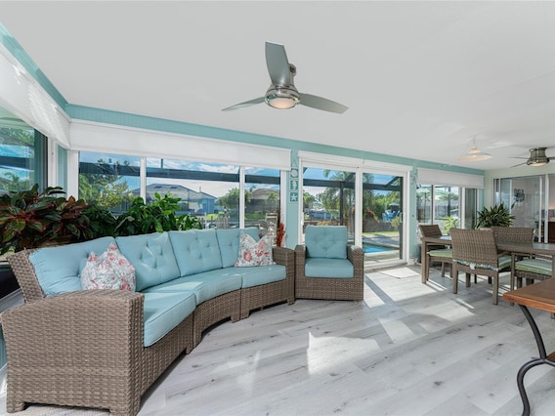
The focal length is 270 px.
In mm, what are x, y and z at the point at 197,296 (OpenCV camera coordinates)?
(-672, 753, 2332)

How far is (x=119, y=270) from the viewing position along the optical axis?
2088 millimetres

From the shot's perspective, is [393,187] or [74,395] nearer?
[74,395]

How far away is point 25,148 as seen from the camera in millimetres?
2495

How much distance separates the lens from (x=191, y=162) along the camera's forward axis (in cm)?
399

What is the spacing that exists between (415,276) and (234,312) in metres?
3.52

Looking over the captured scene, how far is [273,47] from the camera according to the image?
5.11 ft

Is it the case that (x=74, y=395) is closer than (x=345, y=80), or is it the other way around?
(x=74, y=395)

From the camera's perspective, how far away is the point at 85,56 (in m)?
2.16

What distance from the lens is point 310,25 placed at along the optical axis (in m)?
1.69

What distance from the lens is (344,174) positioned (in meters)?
5.31

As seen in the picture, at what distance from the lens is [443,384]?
1800 millimetres

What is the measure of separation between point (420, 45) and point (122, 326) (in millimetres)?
2607

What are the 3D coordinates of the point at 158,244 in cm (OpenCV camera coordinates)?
(-118, 37, 275)

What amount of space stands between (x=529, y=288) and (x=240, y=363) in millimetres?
2003

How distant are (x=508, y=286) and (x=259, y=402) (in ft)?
14.7

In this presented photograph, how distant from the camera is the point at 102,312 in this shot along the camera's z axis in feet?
5.23

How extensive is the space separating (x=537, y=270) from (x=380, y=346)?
2592 millimetres

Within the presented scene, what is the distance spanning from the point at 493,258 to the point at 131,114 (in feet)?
16.5

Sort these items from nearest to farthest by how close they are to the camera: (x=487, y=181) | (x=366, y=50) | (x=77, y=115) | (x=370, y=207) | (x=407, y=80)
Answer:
(x=366, y=50) → (x=407, y=80) → (x=77, y=115) → (x=370, y=207) → (x=487, y=181)

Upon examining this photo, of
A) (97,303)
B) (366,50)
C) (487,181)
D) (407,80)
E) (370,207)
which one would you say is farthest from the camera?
(487,181)

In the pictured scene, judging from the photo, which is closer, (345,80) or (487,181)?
(345,80)

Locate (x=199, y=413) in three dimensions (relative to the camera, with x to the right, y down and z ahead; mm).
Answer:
(-449, 1201, 1597)
